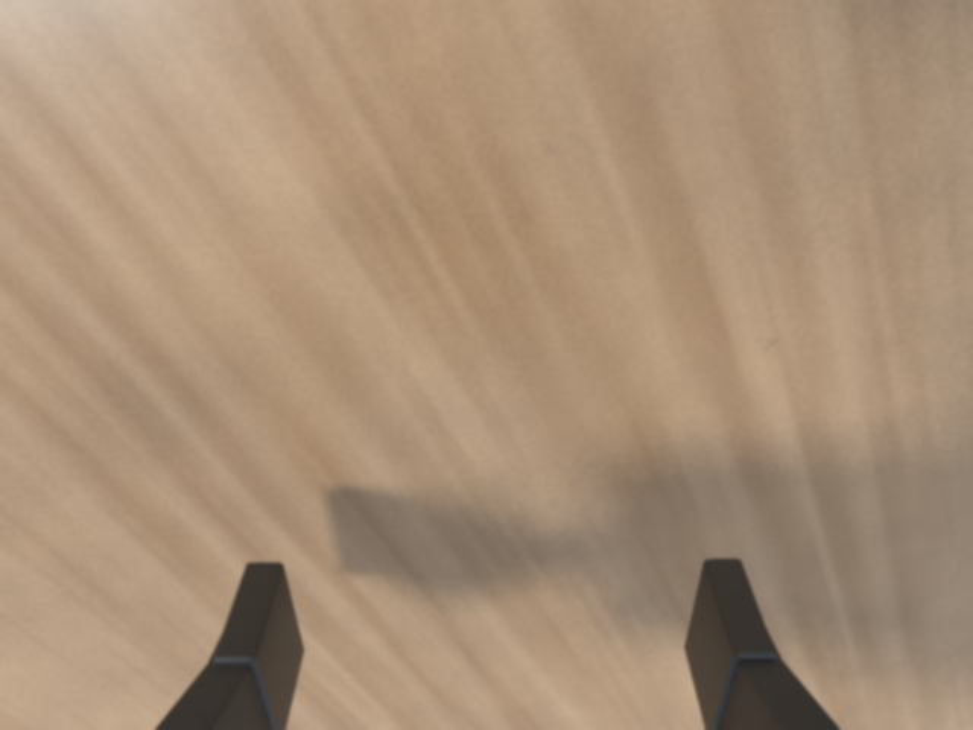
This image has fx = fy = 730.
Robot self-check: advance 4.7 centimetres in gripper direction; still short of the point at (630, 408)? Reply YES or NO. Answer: NO
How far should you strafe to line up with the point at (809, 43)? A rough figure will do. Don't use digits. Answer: Right: four centimetres
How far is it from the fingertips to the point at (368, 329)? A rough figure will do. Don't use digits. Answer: Five centimetres
